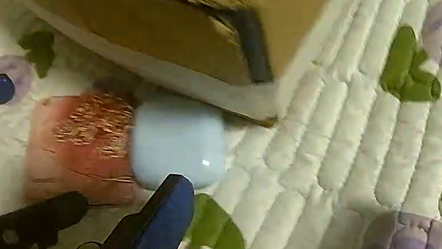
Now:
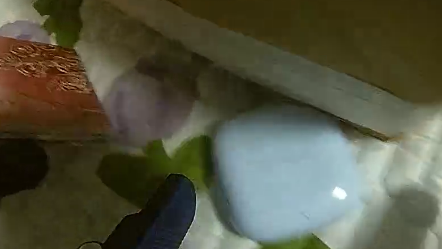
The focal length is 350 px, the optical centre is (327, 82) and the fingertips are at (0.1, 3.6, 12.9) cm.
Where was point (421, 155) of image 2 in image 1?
[294, 136]
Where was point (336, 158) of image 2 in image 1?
[207, 137]
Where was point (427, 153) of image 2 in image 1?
[298, 134]
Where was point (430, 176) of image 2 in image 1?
[300, 151]
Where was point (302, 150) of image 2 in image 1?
[178, 132]
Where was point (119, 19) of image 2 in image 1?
[78, 48]
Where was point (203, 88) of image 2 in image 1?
[138, 95]
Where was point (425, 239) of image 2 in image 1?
[295, 200]
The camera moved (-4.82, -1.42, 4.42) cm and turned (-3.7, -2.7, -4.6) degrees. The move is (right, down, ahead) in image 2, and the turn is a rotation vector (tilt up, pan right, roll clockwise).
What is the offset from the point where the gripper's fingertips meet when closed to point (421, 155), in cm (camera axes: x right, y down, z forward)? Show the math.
In image 1: (294, 136)
Lens distortion: small
With the camera's turn undone = (294, 136) rotated by (3.7, 2.7, 4.6) degrees = (307, 111)
Parallax in x = 307 - 421 = -114 px
Pixels from centre = 307 - 327 = -20 px
Depth = (focal length * move right - pixels from centre * move ahead) / parallax = (350 * (-4.82) - (-20) * 4.42) / (-114) = (-1687 - (-88.4)) / (-114) = -1598.6 / (-114) = 14.0 cm
Right of the camera: about 3.9 cm
Down from the camera: about 3.1 cm
From the fingertips = (right, down, depth) - fingertips = (3.9, 3.1, 14.0) - (0.1, 3.6, 12.9) = (3.8, -0.5, 1.1) cm
Would the fingertips close on that exact spot? maybe
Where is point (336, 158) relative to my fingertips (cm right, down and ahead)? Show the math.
In image 1: (207, 137)
Lens distortion: small
With the camera's turn undone = (207, 137) rotated by (3.7, 2.7, 4.6) degrees = (223, 105)
Parallax in x = 223 - 336 = -113 px
Pixels from centre = 223 - 327 = -104 px
Depth = (focal length * move right - pixels from centre * move ahead) / parallax = (350 * (-4.82) - (-104) * 4.42) / (-113) = (-1687 - (-459.68)) / (-113) = -1227.32 / (-113) = 10.9 cm
Right of the camera = (x - centre x) * depth / focal length = (336 - 327) * 10.9 / 350 = 0.3 cm
Down from the camera = (y - centre y) * depth / focal length = (158 - 82) * 10.9 / 350 = 2.4 cm
From the fingertips = (right, down, depth) - fingertips = (0.3, 2.4, 10.9) - (0.1, 3.6, 12.9) = (0.2, -1.2, -2.0) cm
Would the fingertips close on that exact spot? maybe
